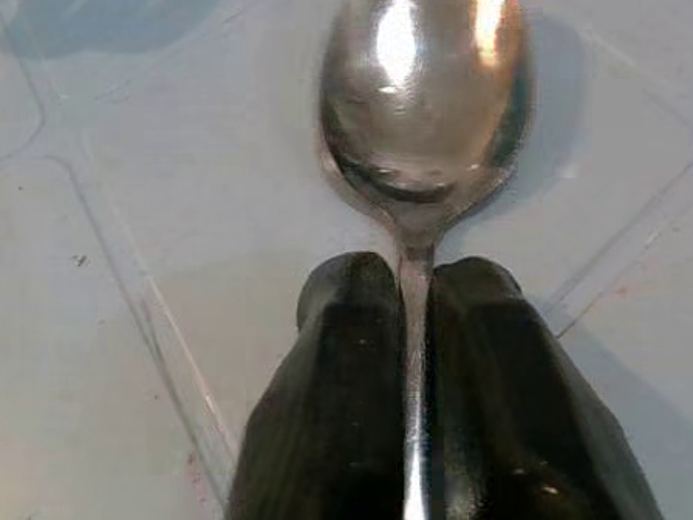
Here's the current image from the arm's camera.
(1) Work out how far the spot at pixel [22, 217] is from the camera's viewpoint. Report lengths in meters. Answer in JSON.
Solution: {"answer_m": 0.126}
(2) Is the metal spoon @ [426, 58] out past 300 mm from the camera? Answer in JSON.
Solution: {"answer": false}
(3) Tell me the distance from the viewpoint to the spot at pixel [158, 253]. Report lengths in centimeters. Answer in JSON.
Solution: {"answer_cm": 11.7}
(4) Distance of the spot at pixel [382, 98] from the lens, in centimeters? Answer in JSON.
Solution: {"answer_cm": 11.9}
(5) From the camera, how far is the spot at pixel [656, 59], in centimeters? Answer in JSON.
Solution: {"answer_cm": 13.1}
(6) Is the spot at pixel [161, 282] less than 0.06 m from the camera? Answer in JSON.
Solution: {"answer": false}
